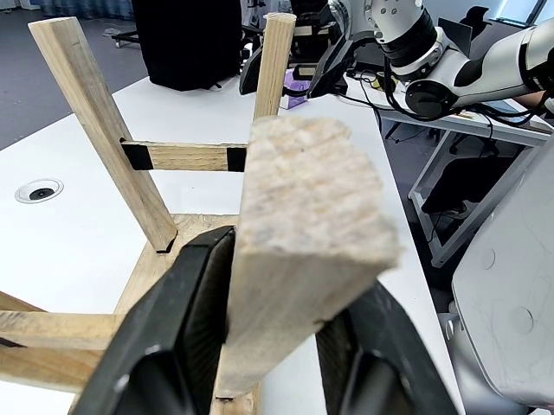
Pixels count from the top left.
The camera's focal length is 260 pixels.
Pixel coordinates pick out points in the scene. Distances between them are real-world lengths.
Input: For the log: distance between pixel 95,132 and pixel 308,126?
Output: They're about 6.9 inches apart.
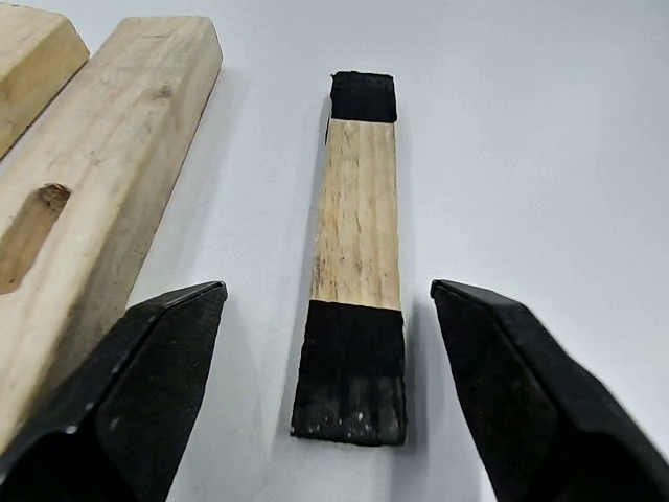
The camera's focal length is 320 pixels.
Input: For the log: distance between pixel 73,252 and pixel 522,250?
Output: They're about 5.5 inches apart.
